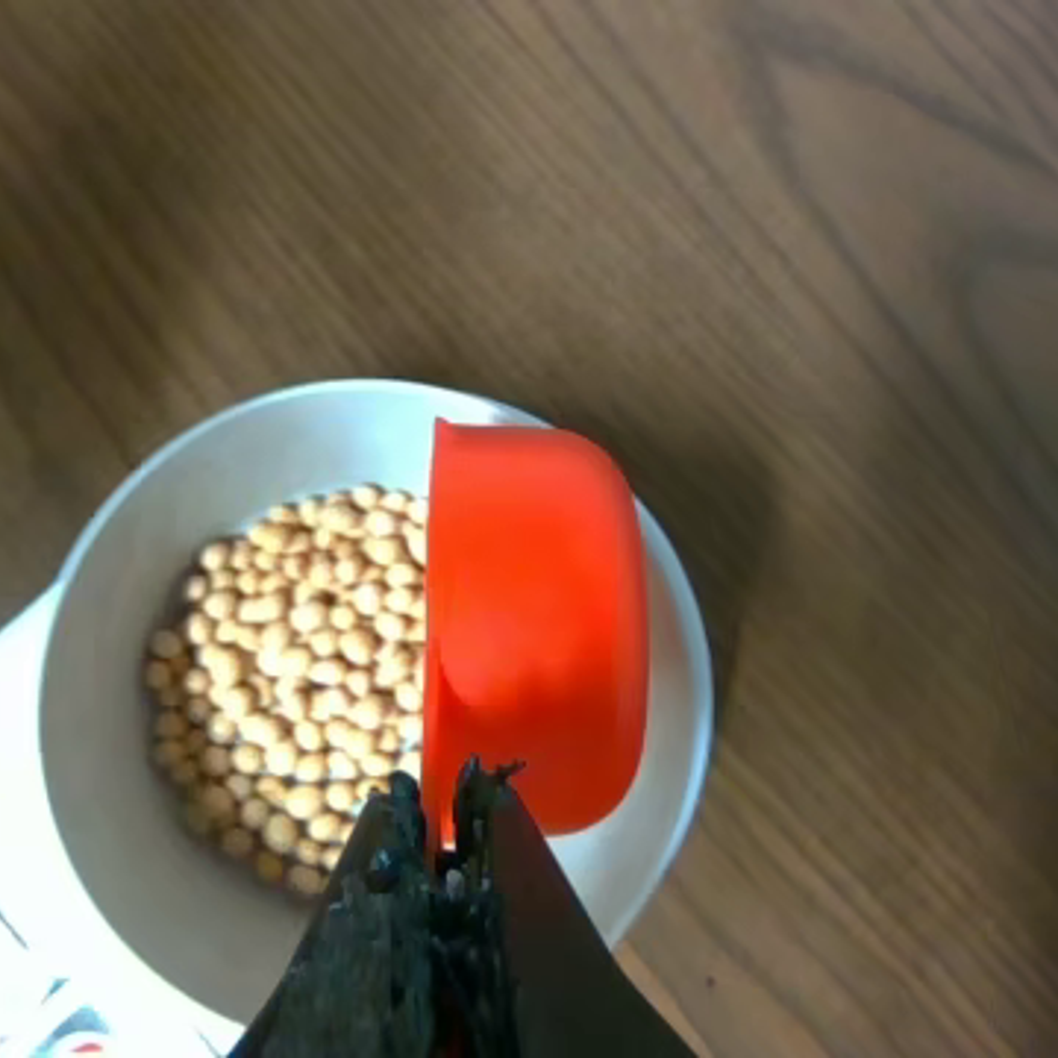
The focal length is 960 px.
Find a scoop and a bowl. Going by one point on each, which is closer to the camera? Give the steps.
Scoop: at (536, 568), depth ≈ 12.8 cm
Bowl: at (327, 436), depth ≈ 19.4 cm
Depths: 12.8 < 19.4
Closer: scoop
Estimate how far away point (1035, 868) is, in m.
0.258
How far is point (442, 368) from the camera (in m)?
0.270
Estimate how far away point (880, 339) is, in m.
0.279
